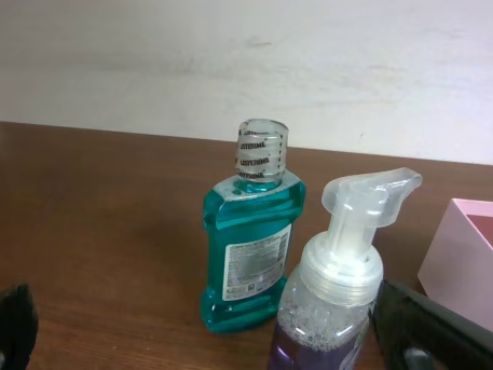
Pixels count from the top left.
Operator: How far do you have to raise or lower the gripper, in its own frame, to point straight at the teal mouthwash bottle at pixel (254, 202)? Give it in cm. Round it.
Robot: 4 down
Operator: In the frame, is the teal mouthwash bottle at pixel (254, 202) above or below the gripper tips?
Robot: above
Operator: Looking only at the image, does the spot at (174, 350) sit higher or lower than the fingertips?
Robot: lower
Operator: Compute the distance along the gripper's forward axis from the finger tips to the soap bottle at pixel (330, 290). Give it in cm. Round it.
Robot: 6
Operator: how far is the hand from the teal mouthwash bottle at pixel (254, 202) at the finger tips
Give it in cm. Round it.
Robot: 13
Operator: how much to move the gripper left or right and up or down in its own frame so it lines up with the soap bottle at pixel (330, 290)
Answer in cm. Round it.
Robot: 6 right / 5 down
